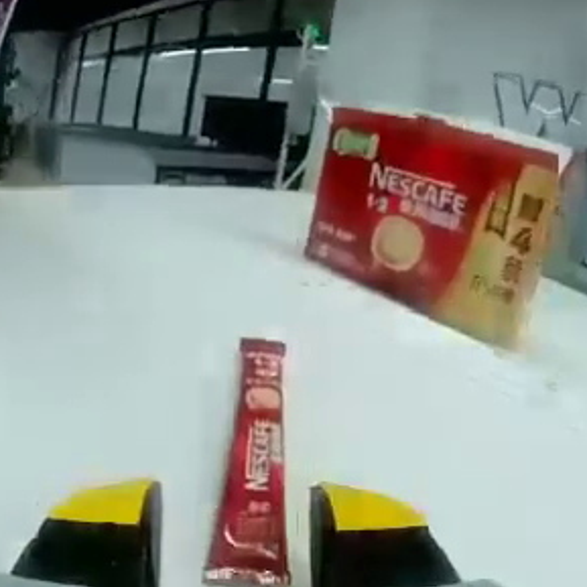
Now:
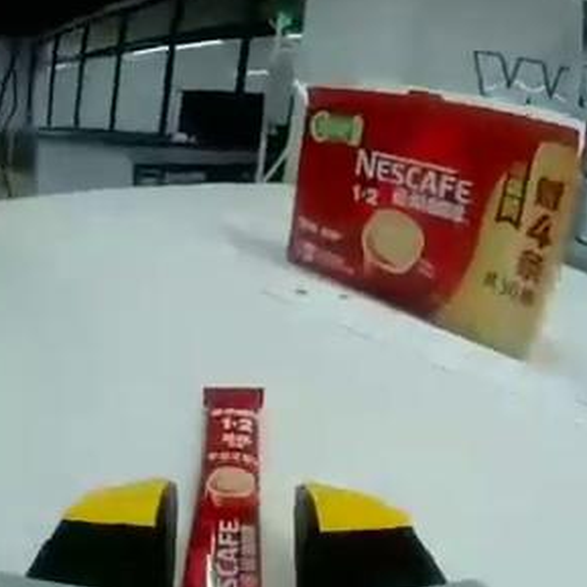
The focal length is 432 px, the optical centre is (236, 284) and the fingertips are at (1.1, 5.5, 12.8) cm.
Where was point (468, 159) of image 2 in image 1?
[464, 176]
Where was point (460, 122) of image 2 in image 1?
[458, 144]
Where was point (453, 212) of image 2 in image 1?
[450, 221]
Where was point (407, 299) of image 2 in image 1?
[408, 294]
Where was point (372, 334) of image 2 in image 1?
[377, 322]
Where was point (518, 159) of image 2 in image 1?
[505, 178]
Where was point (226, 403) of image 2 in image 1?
[257, 349]
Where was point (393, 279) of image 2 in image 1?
[396, 276]
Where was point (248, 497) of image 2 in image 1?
[277, 409]
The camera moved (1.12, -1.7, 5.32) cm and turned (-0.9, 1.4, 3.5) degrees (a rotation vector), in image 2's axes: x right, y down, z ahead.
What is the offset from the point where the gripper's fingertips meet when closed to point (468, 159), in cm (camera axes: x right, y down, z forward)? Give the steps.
Match in image 1: (464, 176)
Lens distortion: large, but it has little effect on this depth
Corrected for the turn = (464, 176) rotated by (0.9, -1.4, -3.5) degrees = (444, 157)
Shift in x = 444 - 468 = -24 px
Pixels from centre = 444 - 236 = 208 px
Depth = (focal length × move right - pixels from centre × move ahead) / shift = (432 × 1.12 - 208 × 5.32) / (-24) = (483.84 - 1106.56) / (-24) = -622.72 / (-24) = 25.9 cm
Right of the camera ≈ 16.1 cm
Down from the camera ≈ -8.7 cm
From the fingertips = (right, down, depth) - fingertips = (16.1, -8.7, 25.9) - (1.1, 5.5, 12.8) = (15.0, -14.2, 13.1) cm
Between the fingers? no
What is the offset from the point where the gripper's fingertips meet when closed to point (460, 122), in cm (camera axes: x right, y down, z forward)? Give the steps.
Match in image 1: (458, 144)
Lens distortion: large, but it has little effect on this depth
Corrected for the turn = (458, 144) rotated by (0.9, -1.4, -3.5) degrees = (437, 125)
Shift in x = 437 - 460 = -23 px
Pixels from centre = 437 - 236 = 201 px
Depth = (focal length × move right - pixels from centre × move ahead) / shift = (432 × 1.12 - 201 × 5.32) / (-23) = (483.84 - 1069.32) / (-23) = -585.48 / (-23) = 25.5 cm
Right of the camera ≈ 15.5 cm
Down from the camera ≈ -11.2 cm
From the fingertips = (right, down, depth) - fingertips = (15.5, -11.2, 25.5) - (1.1, 5.5, 12.8) = (14.4, -16.7, 12.7) cm
Between the fingers? no
